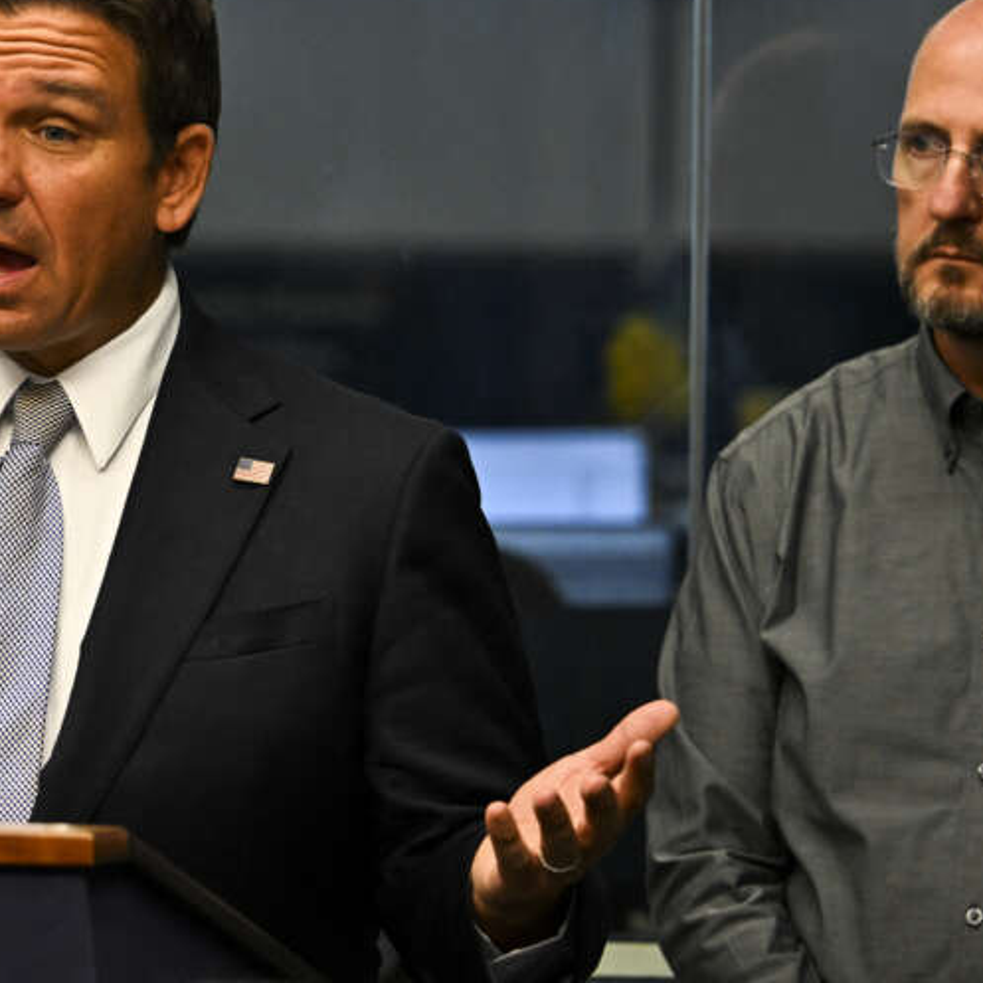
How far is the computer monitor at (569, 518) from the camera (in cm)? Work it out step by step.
Edges: (464, 435), (668, 601)
True size ≈ 43.5 cm
Apparent size = √((668 − 464)² + (601 − 435)²) = 263 px
Focal length ≈ 5860 px
Distance from the camera = focal length × true size / apparent size = 5860 × 43.5 / 263 = 969.2 cm
